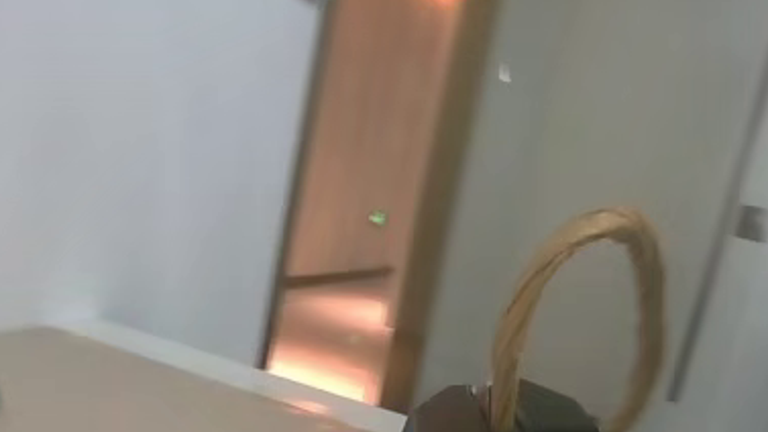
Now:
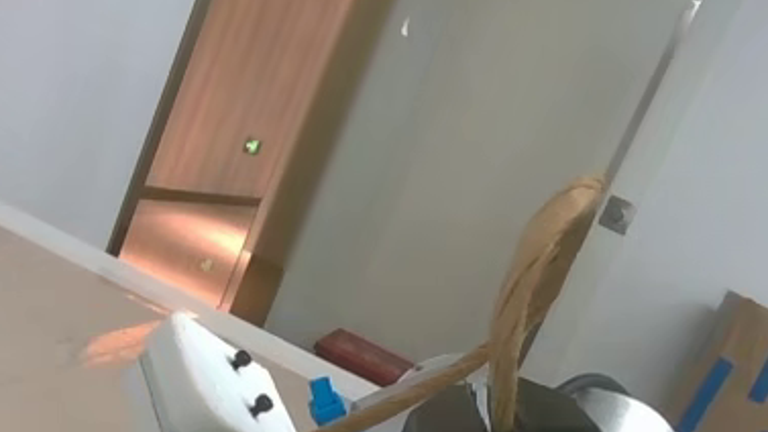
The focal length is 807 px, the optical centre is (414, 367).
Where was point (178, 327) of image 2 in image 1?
moved
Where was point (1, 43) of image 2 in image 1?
[140, 196]
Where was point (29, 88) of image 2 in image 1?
[170, 228]
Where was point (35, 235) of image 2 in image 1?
[193, 363]
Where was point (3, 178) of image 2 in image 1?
[159, 311]
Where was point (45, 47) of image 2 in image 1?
[178, 189]
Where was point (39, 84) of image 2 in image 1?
[178, 222]
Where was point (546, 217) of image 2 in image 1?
moved
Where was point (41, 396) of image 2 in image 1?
out of view
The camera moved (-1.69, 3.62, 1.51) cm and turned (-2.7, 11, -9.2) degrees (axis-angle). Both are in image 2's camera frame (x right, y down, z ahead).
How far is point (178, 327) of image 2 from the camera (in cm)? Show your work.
Match in image 1: it moved, so can't triangulate
Depth ≈ 24.4 cm
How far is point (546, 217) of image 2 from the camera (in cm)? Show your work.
Match in image 1: it moved, so can't triangulate
Depth ≈ 8.7 cm
